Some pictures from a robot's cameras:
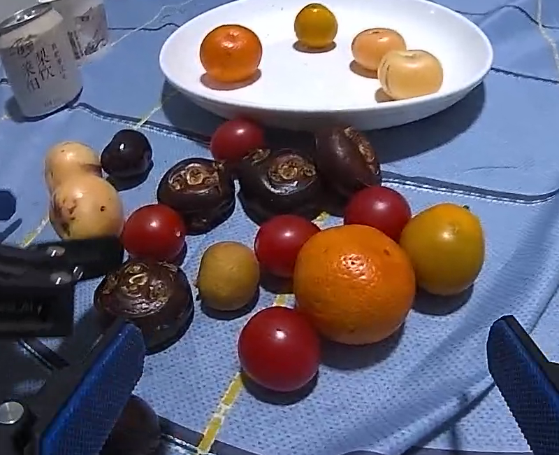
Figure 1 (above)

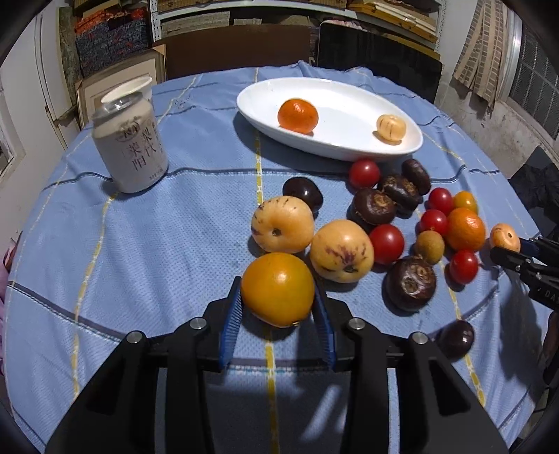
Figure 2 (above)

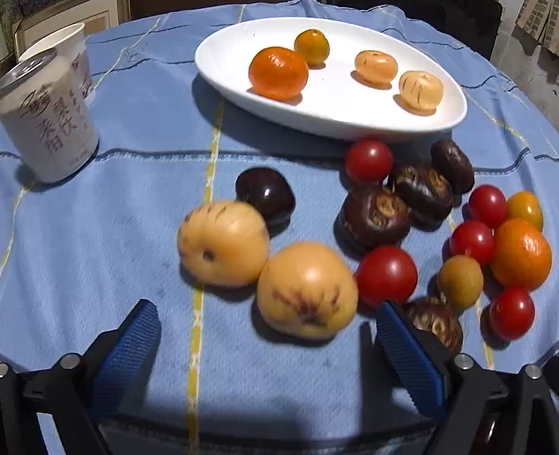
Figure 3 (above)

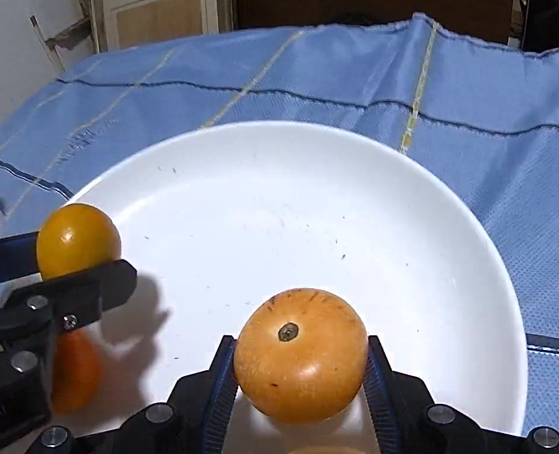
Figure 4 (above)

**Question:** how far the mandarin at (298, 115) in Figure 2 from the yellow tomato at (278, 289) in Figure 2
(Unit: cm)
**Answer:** The distance from the mandarin at (298, 115) in Figure 2 to the yellow tomato at (278, 289) in Figure 2 is 18.2 cm.

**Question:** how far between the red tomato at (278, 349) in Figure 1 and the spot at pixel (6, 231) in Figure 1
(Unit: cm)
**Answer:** The vector from the red tomato at (278, 349) in Figure 1 to the spot at pixel (6, 231) in Figure 1 has a length of 19.8 cm.

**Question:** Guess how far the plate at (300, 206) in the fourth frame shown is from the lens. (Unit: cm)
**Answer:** The depth at the plate at (300, 206) in the fourth frame shown is 19.8 cm.

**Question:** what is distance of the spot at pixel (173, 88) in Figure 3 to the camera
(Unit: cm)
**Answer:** From where the picture was taken, the spot at pixel (173, 88) in Figure 3 is about 23.0 cm away.

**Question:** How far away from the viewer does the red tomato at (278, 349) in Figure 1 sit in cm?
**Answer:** The picture puts the red tomato at (278, 349) in Figure 1 at a depth of 14.3 cm.

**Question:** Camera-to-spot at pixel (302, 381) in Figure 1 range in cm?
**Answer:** In camera coordinates, the spot at pixel (302, 381) in Figure 1 has a depth of 14.5 cm.

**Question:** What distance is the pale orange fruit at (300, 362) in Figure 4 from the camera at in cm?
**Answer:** The camera is separated from the pale orange fruit at (300, 362) in Figure 4 by 9.5 cm.

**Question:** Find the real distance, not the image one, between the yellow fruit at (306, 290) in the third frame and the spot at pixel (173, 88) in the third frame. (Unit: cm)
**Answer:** The direct distance between the yellow fruit at (306, 290) in the third frame and the spot at pixel (173, 88) in the third frame works out to 23.0 cm.

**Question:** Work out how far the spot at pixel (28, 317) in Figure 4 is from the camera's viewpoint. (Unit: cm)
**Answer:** The spot at pixel (28, 317) in Figure 4 has a depth from the camera of 8.1 cm.

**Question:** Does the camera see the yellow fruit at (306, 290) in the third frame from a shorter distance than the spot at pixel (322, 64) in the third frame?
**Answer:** Yes

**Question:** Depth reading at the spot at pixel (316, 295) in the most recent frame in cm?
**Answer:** The camera sees the spot at pixel (316, 295) in the most recent frame at a depth of 11.1 cm.

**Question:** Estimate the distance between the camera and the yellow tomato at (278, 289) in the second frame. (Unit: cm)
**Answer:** The yellow tomato at (278, 289) in the second frame has a depth from the camera of 9.4 cm.

